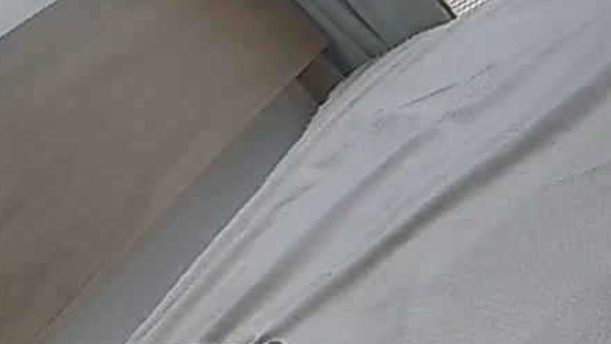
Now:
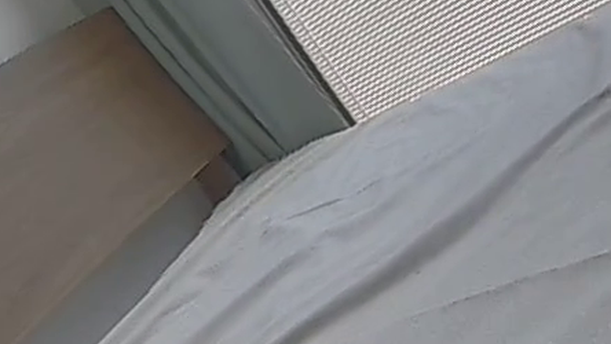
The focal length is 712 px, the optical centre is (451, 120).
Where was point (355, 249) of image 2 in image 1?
[480, 128]
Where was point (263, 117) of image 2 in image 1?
[365, 13]
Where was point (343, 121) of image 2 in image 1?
[444, 14]
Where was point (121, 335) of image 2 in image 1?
[237, 228]
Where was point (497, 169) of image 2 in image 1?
out of view
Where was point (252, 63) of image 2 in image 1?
out of view
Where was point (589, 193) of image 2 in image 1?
out of view
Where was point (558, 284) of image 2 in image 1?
out of view
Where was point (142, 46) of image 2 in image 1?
out of view
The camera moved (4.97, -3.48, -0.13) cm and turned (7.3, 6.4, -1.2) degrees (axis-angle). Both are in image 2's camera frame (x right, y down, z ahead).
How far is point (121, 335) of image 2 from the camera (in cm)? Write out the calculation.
Same point in image 1: (237, 228)
Lens distortion: too large to triangulate
Depth by eye ≈ 101.3 cm
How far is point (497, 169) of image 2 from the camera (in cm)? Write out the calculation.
Same point in image 1: out of view, so can't triangulate
Depth by eye ≈ 74.1 cm
